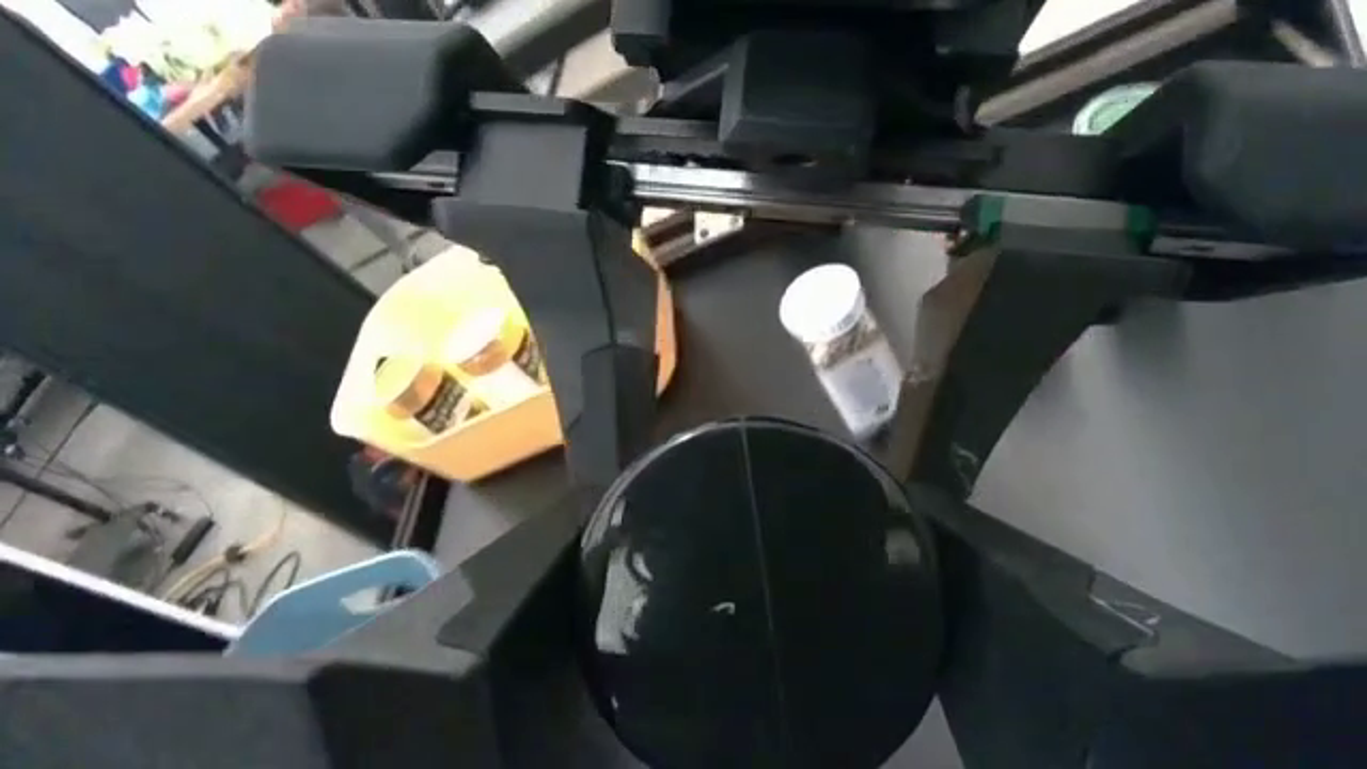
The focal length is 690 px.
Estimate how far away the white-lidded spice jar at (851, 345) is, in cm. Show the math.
Actual size: about 4.1 cm
Edge pixels: (815, 368), (878, 328)
Size in the image = sqrt((878 - 815)^2 + (368 - 328)^2) = 75 px
Distance = focal length * actual size / size in the image = 690 * 4.1 / 75 = 37.7 cm
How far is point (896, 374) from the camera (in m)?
0.414
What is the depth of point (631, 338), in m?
0.134
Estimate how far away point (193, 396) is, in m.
1.477
